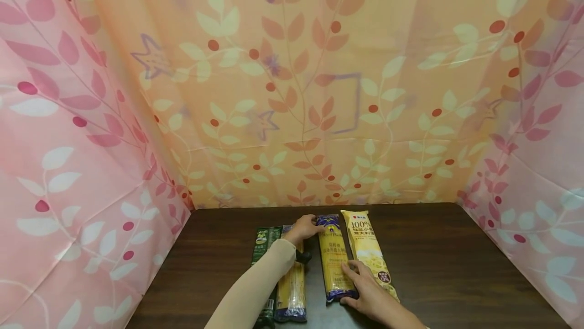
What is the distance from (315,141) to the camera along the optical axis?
2.115 feet

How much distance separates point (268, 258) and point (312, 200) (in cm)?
36.2

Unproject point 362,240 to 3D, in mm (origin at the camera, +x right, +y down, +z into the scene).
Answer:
(212, 255, 647)

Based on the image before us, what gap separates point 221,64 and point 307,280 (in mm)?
668

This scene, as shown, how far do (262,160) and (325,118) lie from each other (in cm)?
24.7

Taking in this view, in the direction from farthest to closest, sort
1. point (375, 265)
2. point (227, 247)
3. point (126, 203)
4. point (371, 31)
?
point (227, 247)
point (375, 265)
point (126, 203)
point (371, 31)

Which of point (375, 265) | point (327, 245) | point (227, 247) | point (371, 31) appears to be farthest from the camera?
point (227, 247)

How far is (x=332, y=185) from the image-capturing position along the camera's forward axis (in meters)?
0.750

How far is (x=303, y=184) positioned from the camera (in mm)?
759

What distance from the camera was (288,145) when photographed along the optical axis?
0.658m

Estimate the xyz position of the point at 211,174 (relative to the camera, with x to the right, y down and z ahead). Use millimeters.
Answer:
(-278, 38, 728)

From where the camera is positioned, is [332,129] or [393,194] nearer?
[332,129]

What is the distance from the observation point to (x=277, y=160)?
68.9cm

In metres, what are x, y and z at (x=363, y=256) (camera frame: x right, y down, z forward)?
(0.198, 0.286, 0.600)

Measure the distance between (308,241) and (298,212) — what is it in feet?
0.828

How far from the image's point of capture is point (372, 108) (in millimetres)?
571

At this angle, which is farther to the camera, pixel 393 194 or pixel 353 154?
pixel 393 194

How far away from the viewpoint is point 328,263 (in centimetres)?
58.8

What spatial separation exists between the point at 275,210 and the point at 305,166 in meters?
0.299

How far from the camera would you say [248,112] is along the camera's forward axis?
584 millimetres

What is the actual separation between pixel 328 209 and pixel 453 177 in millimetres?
480

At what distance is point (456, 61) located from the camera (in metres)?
0.493
